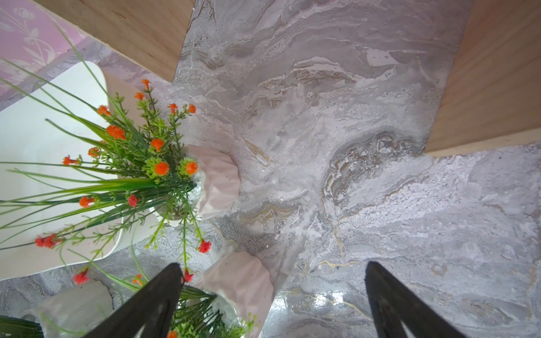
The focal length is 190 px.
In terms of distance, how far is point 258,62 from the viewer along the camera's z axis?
0.276 m

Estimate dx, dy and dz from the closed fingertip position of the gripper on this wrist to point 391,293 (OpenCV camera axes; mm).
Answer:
(47, -3, -20)

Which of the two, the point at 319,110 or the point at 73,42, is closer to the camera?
the point at 319,110

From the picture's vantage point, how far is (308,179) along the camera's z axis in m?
0.247

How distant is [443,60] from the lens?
0.695 ft

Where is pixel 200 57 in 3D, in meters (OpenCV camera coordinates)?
(-0.112, -0.161, 0.304)

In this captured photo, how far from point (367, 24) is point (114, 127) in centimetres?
28.9

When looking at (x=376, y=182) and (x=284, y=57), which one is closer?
(x=376, y=182)

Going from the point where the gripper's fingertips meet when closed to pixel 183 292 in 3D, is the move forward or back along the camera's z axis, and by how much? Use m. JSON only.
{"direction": "forward", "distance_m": 0.079}

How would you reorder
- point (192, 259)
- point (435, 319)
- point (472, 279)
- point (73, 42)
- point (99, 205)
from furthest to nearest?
point (73, 42) > point (192, 259) > point (472, 279) > point (99, 205) > point (435, 319)

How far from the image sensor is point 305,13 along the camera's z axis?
10.21 inches

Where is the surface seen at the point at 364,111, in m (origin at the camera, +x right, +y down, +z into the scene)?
(0.115, -0.062, 0.232)

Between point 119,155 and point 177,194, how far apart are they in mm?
55

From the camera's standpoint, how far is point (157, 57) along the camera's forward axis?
28.2cm

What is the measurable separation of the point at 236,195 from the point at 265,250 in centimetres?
8.1

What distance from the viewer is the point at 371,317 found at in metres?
0.219

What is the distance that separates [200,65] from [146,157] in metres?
0.201

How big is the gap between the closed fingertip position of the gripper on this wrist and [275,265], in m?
0.175

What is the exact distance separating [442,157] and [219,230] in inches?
11.40

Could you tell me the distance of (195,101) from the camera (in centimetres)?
30.2

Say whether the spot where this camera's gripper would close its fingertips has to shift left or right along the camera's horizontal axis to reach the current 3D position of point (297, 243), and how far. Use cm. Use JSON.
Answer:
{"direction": "right", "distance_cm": 3.4}

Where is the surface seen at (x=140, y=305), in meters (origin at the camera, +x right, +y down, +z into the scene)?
(-0.047, 0.047, 0.068)

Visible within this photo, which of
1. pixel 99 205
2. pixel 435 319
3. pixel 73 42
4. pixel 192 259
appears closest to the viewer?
pixel 435 319

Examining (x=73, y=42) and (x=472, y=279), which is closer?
(x=472, y=279)

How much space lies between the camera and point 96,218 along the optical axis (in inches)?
6.41

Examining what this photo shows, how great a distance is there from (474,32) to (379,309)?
25.8cm

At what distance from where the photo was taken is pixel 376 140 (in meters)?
0.227
